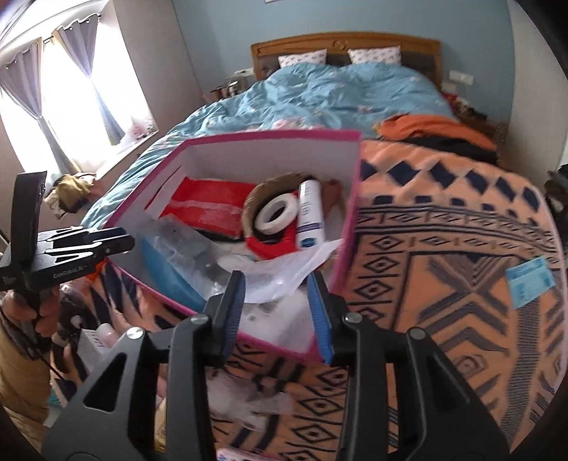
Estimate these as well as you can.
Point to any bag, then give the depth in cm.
x=191, y=248, 25.5 cm
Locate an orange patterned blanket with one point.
x=443, y=248
